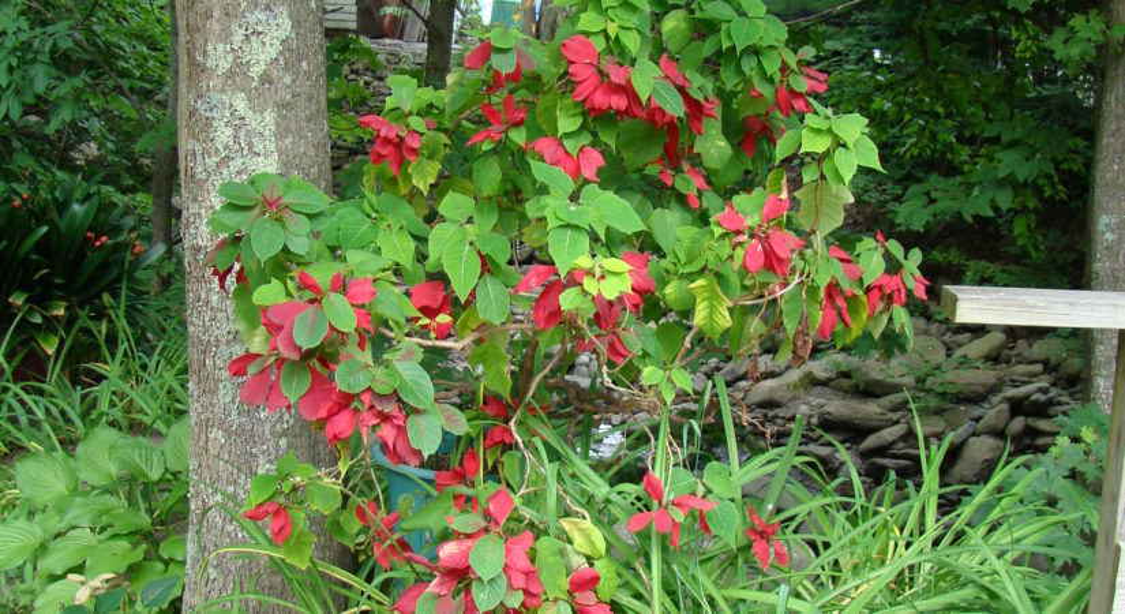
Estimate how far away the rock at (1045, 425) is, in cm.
471.9
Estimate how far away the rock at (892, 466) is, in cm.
460.9
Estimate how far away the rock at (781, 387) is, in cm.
565.2
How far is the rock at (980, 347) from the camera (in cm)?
581.2
